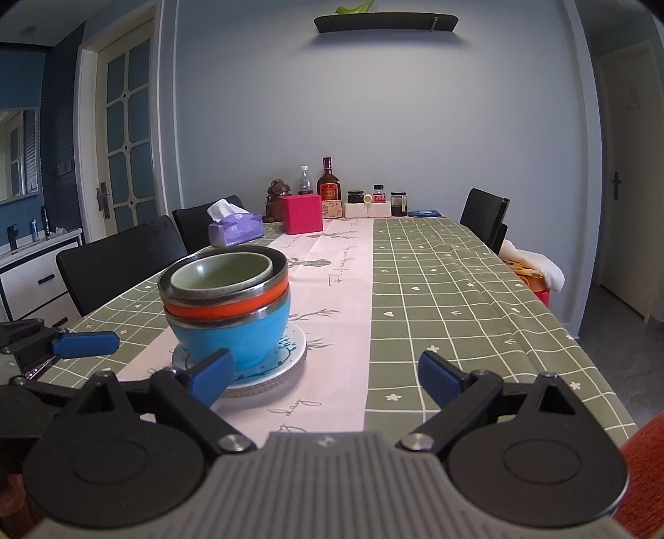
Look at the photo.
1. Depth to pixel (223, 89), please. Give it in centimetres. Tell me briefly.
Relative to the camera, pixel (223, 89) sits at a depth of 122.0 centimetres.
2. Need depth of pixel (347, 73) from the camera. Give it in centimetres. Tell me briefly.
The estimated depth of pixel (347, 73) from the camera is 112.3 centimetres.
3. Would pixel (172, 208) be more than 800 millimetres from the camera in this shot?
yep
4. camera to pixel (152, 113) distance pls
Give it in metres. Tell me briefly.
The z-distance from the camera to pixel (152, 113) is 1.283 metres.
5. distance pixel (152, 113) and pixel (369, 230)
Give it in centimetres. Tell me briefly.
Pixel (369, 230) lies at a distance from pixel (152, 113) of about 131.5 centimetres.
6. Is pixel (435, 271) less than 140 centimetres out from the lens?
yep
